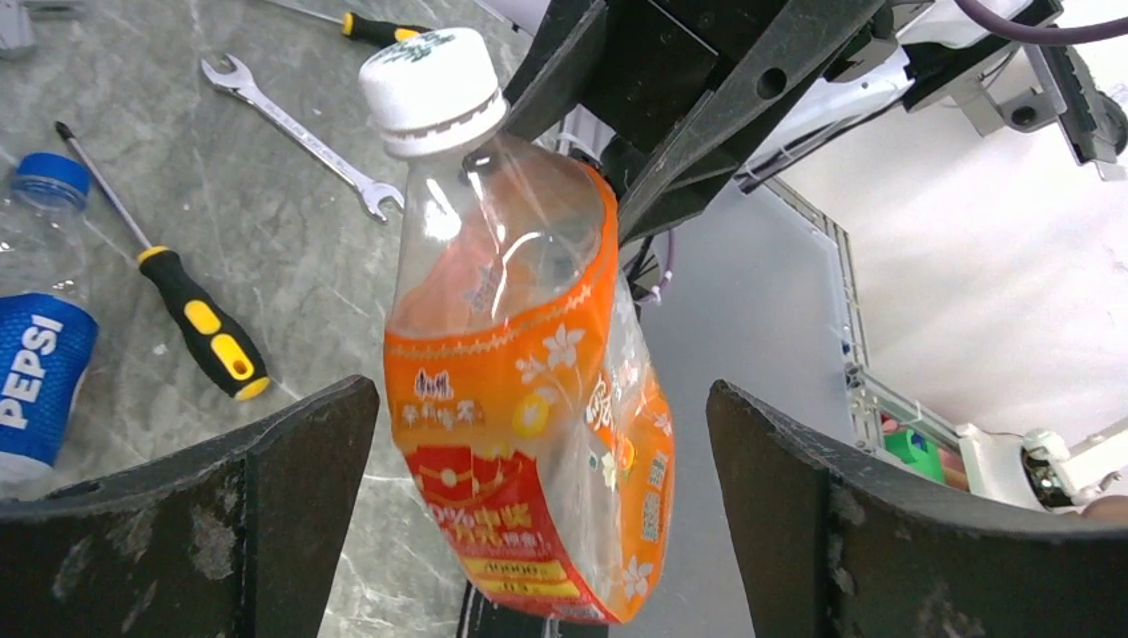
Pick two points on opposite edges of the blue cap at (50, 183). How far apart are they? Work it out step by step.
Actual size ≈ 3.0 cm
Edges: (45, 207), (58, 154)
Size in pixels = √((58 - 45)² + (207 - 154)²) = 55 px
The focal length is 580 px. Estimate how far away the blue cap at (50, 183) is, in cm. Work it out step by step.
Depth = focal length · actual size / size in pixels = 580 · 3.0 / 55 = 31.6 cm
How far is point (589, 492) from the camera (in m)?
0.171
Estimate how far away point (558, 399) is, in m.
0.141
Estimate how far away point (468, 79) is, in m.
0.121
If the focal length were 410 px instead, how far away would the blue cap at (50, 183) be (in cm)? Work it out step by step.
Depth = focal length · actual size / size in pixels = 410 · 3.0 / 55 = 22.4 cm
